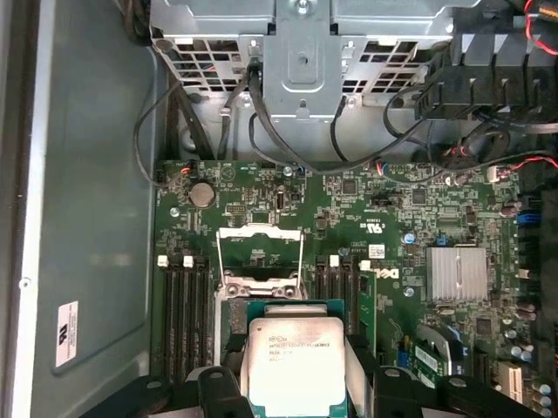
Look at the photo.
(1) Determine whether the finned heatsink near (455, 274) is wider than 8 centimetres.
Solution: no
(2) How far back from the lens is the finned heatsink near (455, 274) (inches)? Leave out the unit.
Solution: 10.7
